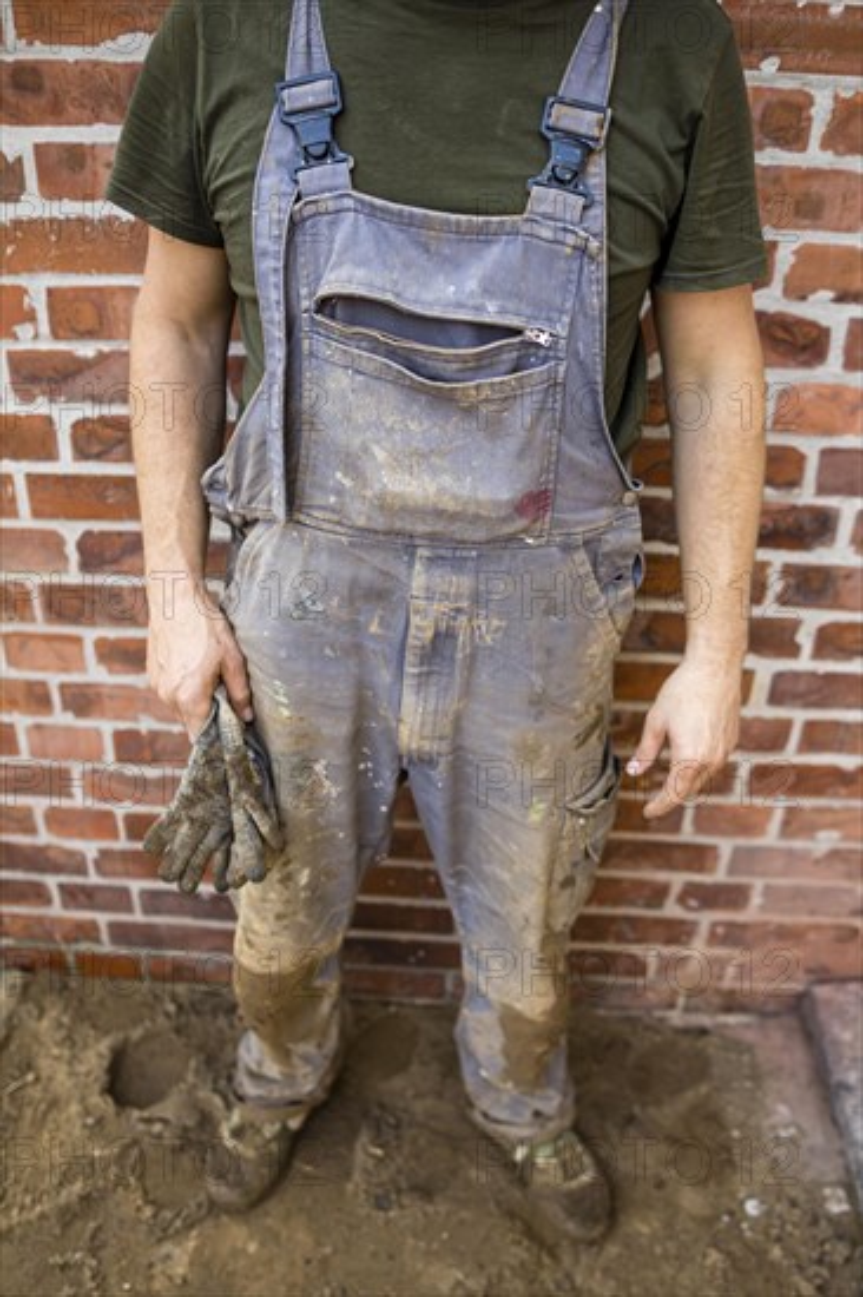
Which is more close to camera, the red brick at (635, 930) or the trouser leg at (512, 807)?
trouser leg
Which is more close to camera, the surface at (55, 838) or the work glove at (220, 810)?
work glove at (220, 810)
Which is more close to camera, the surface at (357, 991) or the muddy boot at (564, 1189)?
muddy boot at (564, 1189)
